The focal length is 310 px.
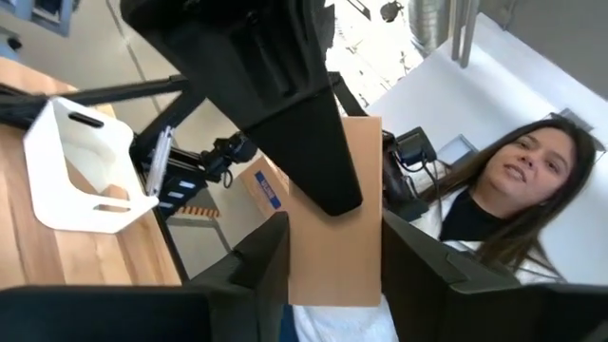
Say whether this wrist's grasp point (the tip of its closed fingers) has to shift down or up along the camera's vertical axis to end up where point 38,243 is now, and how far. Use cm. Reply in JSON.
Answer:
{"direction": "down", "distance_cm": 7.0}

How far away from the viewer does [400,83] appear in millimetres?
3766

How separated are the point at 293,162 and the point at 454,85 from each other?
3994 millimetres

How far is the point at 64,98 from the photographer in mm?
487

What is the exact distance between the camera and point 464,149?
336.7cm

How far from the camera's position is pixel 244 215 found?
3.203 m

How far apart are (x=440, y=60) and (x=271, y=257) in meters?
4.170

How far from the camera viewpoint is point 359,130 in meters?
0.099

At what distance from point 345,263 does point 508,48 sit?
14.027ft

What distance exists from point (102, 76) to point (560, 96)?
421.6 cm

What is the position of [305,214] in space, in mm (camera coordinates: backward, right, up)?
(-100, 0, -13)

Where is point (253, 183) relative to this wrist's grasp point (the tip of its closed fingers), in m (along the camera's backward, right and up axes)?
(-3.538, -0.635, -0.096)

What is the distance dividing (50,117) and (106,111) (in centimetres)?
22.0

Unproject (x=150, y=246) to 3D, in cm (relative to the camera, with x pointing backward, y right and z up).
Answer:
(-53.9, -27.4, -12.8)

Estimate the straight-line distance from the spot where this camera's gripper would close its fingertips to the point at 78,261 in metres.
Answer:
0.453

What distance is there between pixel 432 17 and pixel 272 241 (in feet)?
13.673

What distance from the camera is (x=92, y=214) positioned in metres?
0.429

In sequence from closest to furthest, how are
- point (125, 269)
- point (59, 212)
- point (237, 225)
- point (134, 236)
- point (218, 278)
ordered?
point (218, 278), point (59, 212), point (125, 269), point (134, 236), point (237, 225)

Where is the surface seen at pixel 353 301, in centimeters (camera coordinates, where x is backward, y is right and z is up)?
(-10.0, 1.6, -4.2)

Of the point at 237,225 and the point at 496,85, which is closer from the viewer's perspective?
the point at 237,225

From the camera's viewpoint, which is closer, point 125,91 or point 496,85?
point 125,91

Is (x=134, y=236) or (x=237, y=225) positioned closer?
(x=134, y=236)

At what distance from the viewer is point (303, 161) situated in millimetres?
91

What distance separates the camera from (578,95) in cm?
310.2

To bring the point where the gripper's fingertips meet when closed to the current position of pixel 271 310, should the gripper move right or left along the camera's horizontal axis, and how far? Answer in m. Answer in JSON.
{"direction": "left", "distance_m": 0.018}

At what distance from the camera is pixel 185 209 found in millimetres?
2361

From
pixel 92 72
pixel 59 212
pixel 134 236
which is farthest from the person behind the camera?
pixel 92 72
